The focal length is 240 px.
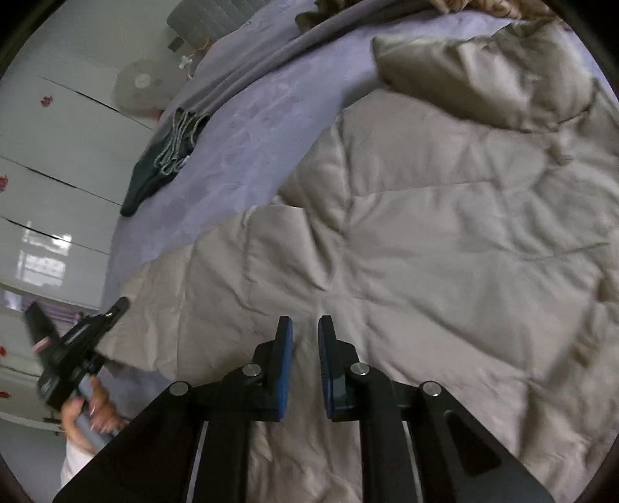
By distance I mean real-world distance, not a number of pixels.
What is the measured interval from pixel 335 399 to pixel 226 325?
14.7 cm

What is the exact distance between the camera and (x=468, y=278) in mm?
113

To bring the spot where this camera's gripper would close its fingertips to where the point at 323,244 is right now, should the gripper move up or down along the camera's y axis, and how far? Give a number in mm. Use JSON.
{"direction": "up", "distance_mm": 50}

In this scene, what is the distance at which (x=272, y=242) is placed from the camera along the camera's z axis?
7.50 inches

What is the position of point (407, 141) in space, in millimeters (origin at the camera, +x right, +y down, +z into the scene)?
(73, -86, 141)

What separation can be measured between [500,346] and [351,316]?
0.314ft

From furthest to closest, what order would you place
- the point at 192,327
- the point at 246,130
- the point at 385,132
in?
the point at 246,130 > the point at 192,327 > the point at 385,132

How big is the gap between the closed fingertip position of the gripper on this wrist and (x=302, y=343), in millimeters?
34

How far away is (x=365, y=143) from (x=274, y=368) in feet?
0.522

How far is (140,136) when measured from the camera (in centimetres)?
122.1

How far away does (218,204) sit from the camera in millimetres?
302

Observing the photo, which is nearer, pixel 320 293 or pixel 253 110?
pixel 320 293

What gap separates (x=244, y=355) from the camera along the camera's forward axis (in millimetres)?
173

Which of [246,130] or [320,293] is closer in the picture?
[320,293]

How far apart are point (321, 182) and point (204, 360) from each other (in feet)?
0.616

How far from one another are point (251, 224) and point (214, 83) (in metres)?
0.565

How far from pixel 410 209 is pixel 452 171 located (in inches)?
1.69

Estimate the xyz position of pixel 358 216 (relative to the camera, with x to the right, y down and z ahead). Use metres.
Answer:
(0.037, -0.032, 0.157)

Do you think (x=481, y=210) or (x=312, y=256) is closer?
(x=481, y=210)

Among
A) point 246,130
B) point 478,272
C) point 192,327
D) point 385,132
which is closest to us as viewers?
point 478,272

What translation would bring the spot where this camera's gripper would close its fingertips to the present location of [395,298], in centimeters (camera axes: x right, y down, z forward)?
(5.3, -1.5, 0.4)

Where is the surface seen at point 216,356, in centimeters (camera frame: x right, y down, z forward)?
(-7.8, 8.3, 18.8)

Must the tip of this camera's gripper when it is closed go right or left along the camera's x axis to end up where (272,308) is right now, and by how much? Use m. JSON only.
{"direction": "left", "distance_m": 0.025}

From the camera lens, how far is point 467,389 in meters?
0.092

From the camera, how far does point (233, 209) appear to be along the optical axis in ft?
0.916

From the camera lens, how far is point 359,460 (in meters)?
0.111

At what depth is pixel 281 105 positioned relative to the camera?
296 millimetres
